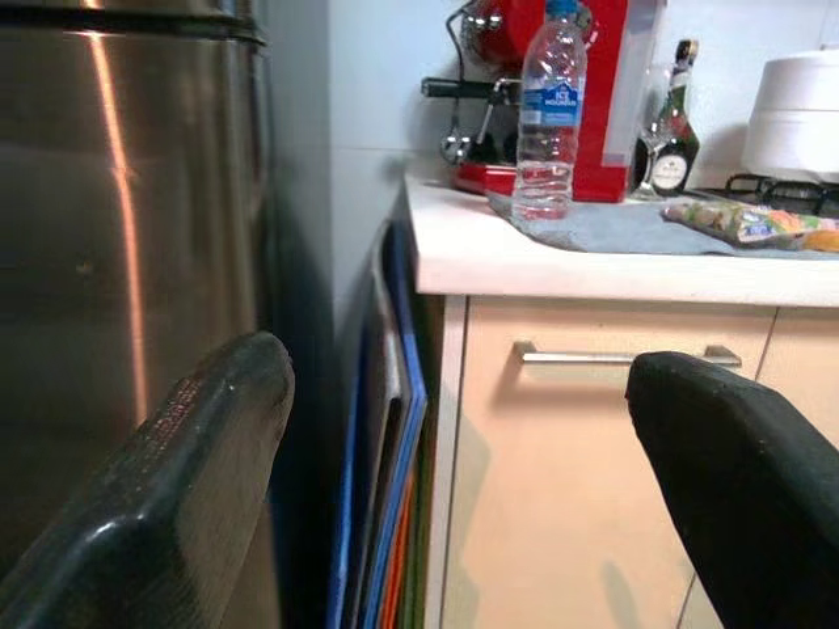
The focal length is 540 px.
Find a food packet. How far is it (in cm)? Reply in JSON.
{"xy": [738, 223], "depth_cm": 49.1}
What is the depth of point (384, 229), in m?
0.949
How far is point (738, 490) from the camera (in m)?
0.069
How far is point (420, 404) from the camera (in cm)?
37.5
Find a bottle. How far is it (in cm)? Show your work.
Position in the image: (555, 62)
Endpoints: (520, 107), (580, 113)
Apparent size = √((580 − 520)² + (113 − 107)²) = 60 px
Physical size ≈ 5.8 cm
Depth = focal length × physical size / apparent size = 540 × 5.8 / 60 = 52.2 cm
